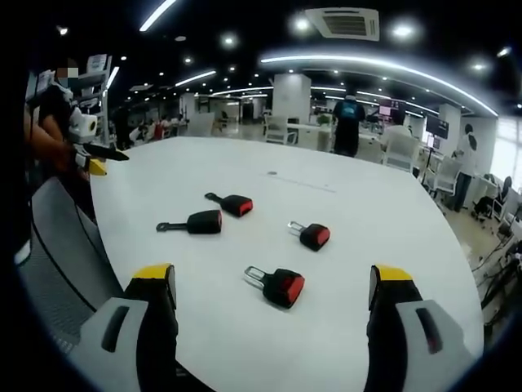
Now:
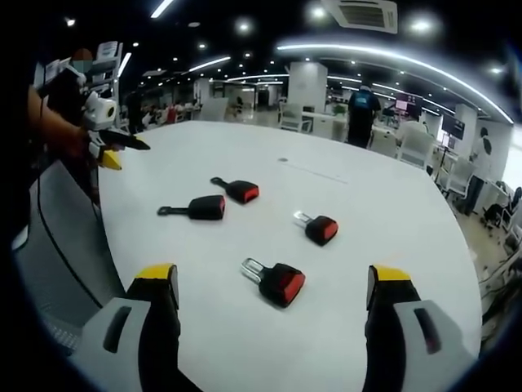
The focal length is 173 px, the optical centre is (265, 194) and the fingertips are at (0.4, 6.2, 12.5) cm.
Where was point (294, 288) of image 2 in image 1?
[296, 290]
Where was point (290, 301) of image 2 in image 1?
[293, 302]
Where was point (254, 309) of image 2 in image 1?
[257, 312]
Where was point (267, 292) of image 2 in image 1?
[271, 295]
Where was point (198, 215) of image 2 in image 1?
[197, 229]
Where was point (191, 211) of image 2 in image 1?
[189, 226]
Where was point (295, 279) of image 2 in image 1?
[296, 282]
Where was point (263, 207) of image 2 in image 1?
[258, 219]
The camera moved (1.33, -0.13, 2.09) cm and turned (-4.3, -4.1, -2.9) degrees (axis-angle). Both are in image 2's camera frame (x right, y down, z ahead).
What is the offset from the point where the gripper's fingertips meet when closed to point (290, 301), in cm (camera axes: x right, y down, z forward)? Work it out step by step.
Same point in image 1: (293, 302)
Lens distortion: too large to triangulate
Depth ≈ 18.5 cm
Right of the camera ≈ 3.1 cm
Down from the camera ≈ 13.5 cm
From the fingertips = (right, down, depth) − fingertips = (3.1, 13.5, 18.5) − (0.4, 6.2, 12.5) = (2.7, 7.3, 6.0) cm
Between the fingers? no
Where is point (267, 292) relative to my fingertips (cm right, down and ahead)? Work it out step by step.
Same point in image 1: (271, 295)
Lens distortion: too large to triangulate
Depth ≈ 19.1 cm
Right of the camera ≈ 0.3 cm
Down from the camera ≈ 12.3 cm
From the fingertips = (right, down, depth) − fingertips = (0.3, 12.3, 19.1) − (0.4, 6.2, 12.5) = (-0.1, 6.1, 6.6) cm
Between the fingers? no
